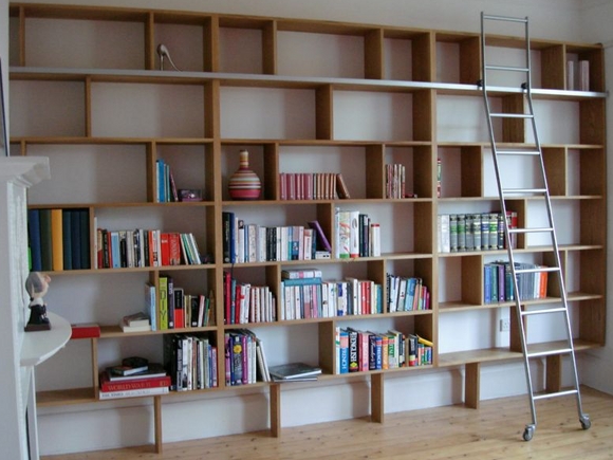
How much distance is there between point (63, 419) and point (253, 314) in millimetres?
1278

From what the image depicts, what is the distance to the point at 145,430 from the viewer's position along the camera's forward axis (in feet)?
13.1

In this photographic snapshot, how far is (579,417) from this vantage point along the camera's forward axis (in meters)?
4.20

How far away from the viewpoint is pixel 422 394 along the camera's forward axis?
4589 mm

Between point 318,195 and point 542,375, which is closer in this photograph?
point 318,195

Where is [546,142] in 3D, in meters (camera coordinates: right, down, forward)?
(1.81, -0.66, 4.88)

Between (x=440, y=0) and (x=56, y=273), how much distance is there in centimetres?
312

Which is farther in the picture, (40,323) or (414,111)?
(414,111)

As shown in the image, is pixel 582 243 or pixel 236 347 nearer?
pixel 236 347

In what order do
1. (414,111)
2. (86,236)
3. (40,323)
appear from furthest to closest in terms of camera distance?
(414,111)
(86,236)
(40,323)

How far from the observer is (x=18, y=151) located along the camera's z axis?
3657 mm

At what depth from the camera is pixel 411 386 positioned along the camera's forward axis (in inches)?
180

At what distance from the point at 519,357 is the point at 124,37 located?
344 cm

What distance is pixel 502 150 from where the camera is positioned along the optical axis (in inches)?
185

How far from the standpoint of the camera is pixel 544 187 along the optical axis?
4554 mm

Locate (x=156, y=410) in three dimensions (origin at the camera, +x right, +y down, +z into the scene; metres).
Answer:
(-0.89, 1.07, 3.83)

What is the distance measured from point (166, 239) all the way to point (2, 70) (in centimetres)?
128

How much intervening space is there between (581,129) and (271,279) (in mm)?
2712

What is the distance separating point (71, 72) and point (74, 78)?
0.55 feet

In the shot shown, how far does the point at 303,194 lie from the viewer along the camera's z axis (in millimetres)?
4070

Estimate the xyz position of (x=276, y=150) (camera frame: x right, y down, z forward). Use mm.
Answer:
(-182, -479, 3914)

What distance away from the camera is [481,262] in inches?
175

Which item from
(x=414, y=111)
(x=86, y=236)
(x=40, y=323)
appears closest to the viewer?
(x=40, y=323)
